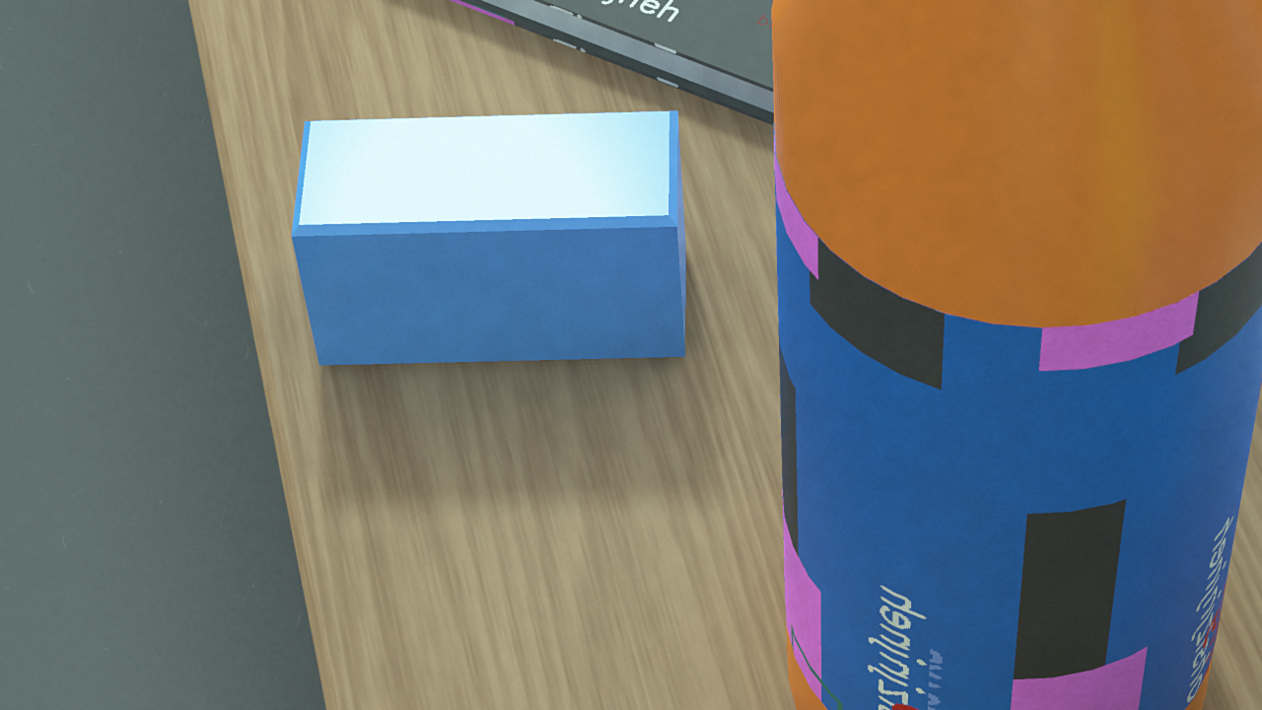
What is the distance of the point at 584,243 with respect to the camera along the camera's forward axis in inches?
19.03

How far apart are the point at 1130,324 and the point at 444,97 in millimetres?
223

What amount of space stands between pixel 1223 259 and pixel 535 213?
0.156 metres

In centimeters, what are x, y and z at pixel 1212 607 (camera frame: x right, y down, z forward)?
(8.4, 3.6, 42.5)

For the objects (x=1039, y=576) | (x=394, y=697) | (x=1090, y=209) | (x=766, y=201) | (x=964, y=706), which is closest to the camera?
(x=1090, y=209)

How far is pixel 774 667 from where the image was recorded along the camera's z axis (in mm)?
466

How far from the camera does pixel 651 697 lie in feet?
1.523

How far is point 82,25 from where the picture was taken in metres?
1.522

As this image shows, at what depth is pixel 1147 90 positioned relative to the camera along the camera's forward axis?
13.04 inches

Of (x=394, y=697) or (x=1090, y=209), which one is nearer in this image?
(x=1090, y=209)

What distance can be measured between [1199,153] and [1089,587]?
8.0cm

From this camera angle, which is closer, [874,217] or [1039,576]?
[874,217]

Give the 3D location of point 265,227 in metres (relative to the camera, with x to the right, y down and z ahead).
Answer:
(-0.066, -0.023, 0.532)

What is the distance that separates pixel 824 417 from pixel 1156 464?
4.3cm

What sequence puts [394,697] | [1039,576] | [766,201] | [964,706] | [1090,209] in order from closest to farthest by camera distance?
[1090,209]
[1039,576]
[964,706]
[394,697]
[766,201]

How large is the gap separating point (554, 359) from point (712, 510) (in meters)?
0.042

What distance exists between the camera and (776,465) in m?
0.492

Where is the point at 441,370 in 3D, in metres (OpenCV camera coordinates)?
(-0.033, 0.003, 0.508)

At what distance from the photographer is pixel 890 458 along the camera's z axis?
1.252ft

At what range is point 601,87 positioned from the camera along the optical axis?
55.0 centimetres

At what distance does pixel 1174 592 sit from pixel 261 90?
0.222 metres

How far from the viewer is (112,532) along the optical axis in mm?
1314

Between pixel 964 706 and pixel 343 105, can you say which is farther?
pixel 343 105
